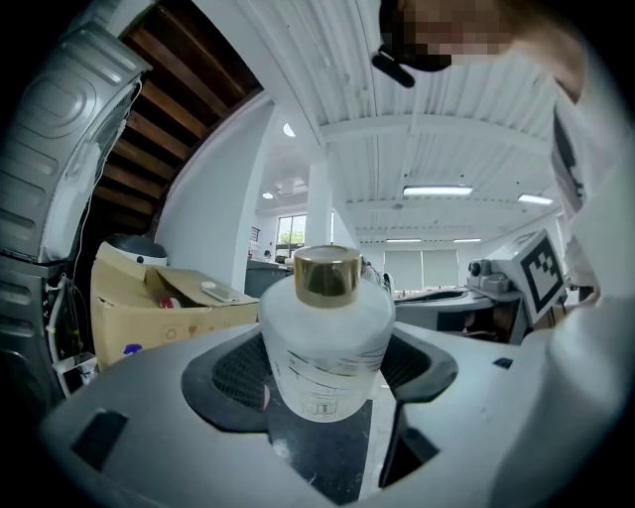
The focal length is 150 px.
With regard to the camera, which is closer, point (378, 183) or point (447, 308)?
point (447, 308)

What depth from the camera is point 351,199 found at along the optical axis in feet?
10.153

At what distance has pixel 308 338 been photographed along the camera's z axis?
0.066 m

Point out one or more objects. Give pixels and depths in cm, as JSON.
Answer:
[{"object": "frosted bottle", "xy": [326, 337], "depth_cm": 6.5}, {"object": "gold cap", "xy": [328, 273], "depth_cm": 6.6}]

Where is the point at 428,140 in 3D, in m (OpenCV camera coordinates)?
(1.370, -1.417, 1.366)

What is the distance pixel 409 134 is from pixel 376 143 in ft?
1.660

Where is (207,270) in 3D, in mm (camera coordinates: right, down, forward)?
(-682, 107, 797)

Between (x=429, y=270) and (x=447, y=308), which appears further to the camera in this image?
(x=429, y=270)

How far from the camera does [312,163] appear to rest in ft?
5.681

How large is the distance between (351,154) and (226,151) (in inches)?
62.47

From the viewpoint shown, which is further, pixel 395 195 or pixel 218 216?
pixel 395 195

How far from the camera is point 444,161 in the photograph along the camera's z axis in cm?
161.1

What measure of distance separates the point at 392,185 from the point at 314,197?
1712mm

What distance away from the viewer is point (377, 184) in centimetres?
246.5

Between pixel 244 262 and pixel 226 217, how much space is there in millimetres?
305

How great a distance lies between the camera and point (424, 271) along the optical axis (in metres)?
4.790

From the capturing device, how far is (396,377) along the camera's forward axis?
0.256 ft

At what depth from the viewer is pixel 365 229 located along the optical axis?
15.652 feet
